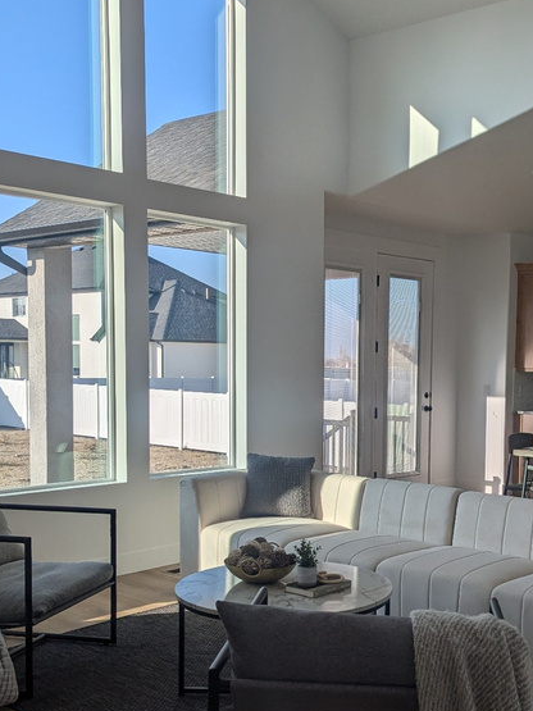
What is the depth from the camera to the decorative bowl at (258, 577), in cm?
351.2
